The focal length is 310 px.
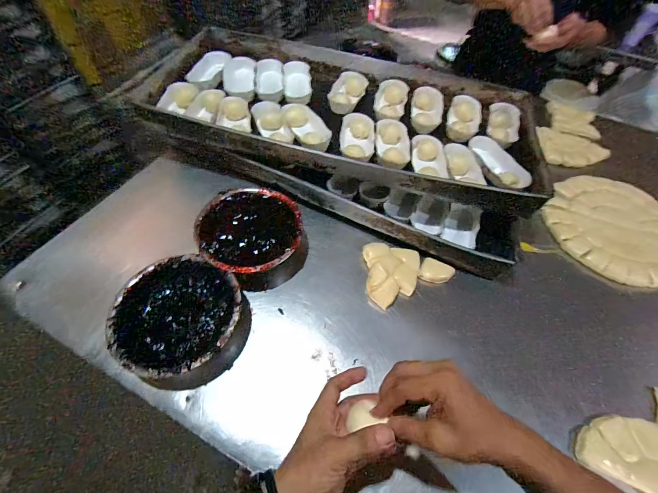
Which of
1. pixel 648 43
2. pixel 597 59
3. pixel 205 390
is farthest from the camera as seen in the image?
pixel 597 59

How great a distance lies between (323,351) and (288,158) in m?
0.36

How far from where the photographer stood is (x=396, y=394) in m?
0.29

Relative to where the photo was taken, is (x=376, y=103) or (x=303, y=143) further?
(x=376, y=103)

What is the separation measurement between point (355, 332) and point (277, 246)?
0.20 meters

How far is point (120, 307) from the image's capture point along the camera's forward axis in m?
0.45

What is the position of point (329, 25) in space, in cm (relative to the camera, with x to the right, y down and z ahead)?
(0.1, -62.0, 86.6)

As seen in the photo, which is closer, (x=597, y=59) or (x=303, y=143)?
(x=303, y=143)

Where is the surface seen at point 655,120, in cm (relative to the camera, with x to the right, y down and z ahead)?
(168.8, -65.3, 159.6)

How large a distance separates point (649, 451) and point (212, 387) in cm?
62.9

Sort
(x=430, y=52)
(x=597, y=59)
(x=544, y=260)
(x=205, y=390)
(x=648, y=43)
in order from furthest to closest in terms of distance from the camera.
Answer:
1. (x=430, y=52)
2. (x=597, y=59)
3. (x=648, y=43)
4. (x=544, y=260)
5. (x=205, y=390)

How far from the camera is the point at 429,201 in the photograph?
0.66 metres

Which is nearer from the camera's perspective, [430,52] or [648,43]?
[648,43]

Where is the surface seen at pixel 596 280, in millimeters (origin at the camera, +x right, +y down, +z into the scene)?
(522, 66, 602)

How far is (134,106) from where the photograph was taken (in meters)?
0.66

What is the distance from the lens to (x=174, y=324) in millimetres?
466

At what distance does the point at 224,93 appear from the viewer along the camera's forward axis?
700 millimetres

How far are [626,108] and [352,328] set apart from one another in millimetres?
2232

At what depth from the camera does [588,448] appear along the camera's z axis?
0.43 m

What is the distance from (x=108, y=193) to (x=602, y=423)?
95.3 centimetres

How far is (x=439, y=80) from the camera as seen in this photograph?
2.493ft

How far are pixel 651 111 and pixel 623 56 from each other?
13.19 inches

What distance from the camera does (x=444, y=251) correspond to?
0.59 m
